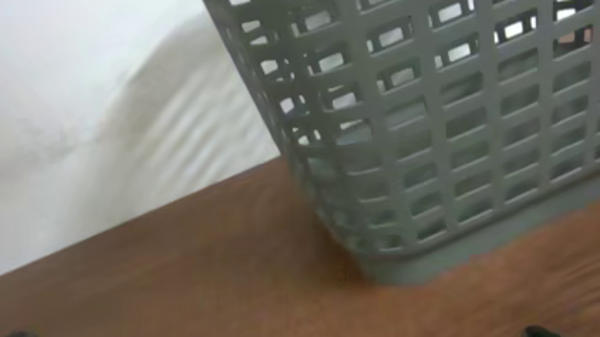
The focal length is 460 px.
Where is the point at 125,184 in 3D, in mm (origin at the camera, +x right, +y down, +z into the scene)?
(-227, 21, 595)

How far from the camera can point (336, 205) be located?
0.308 m

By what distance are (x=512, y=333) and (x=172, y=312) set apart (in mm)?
281

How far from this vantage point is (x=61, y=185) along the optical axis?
57.6cm

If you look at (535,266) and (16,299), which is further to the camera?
(16,299)

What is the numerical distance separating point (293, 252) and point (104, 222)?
0.308 meters

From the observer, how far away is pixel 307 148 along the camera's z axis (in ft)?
0.935

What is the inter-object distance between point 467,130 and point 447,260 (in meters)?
0.108

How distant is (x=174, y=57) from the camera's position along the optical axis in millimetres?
555

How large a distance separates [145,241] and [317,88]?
381 millimetres

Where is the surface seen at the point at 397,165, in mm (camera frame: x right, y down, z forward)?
(57, -1, 276)

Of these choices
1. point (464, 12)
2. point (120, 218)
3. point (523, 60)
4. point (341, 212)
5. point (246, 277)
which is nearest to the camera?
point (464, 12)

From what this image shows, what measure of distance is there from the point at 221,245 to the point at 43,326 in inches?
7.90

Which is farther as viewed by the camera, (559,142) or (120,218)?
(120,218)

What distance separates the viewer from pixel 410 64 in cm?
24.9

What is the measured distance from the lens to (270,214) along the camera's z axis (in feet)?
1.672

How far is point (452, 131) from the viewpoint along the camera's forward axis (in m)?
0.282

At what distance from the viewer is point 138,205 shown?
60.9 centimetres

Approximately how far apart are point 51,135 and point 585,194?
0.558 meters

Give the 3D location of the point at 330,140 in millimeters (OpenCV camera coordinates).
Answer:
(17, -16, 268)

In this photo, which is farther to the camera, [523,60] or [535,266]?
[535,266]

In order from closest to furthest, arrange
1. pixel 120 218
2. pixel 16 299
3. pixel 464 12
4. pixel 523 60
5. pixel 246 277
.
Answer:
pixel 464 12
pixel 523 60
pixel 246 277
pixel 16 299
pixel 120 218

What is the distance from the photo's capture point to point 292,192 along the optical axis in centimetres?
53.6
